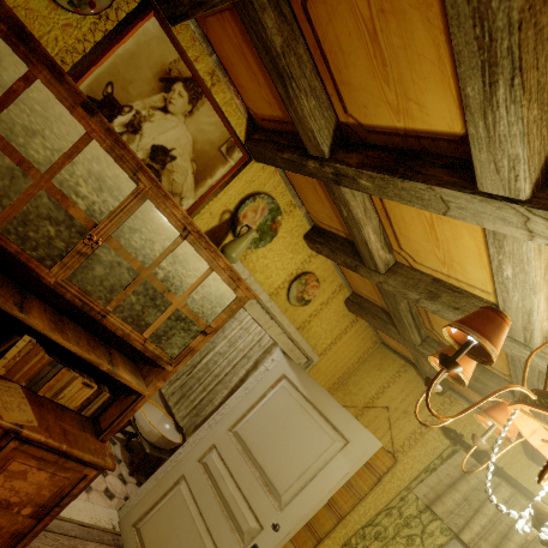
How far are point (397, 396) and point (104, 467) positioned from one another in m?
2.64

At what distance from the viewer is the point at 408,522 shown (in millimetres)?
2827

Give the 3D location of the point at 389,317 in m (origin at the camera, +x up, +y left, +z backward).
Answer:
(-0.36, -0.90, -3.15)

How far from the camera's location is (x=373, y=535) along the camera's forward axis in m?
2.84

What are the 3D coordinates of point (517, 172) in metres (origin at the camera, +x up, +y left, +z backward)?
(0.26, -0.63, -1.11)

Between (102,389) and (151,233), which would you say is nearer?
(151,233)

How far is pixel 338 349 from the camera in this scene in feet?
12.1

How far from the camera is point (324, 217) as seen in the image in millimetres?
2689

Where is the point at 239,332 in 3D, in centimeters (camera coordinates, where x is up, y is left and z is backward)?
(-78, 47, -491)

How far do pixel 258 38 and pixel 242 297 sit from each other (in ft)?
4.11

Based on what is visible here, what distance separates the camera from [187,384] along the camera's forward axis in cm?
477

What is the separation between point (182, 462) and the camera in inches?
125

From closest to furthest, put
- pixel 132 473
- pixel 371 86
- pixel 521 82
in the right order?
pixel 521 82 → pixel 371 86 → pixel 132 473

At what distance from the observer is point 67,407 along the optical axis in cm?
206

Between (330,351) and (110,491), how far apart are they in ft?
8.18

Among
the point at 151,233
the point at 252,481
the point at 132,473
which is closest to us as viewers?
the point at 151,233

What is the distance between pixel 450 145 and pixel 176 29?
145cm

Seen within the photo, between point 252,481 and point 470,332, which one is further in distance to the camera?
point 252,481

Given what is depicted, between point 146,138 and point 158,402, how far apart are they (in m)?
3.95

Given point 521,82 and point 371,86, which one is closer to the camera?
point 521,82

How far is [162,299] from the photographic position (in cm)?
195

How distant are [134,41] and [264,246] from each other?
1.38 meters

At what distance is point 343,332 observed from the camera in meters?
3.63
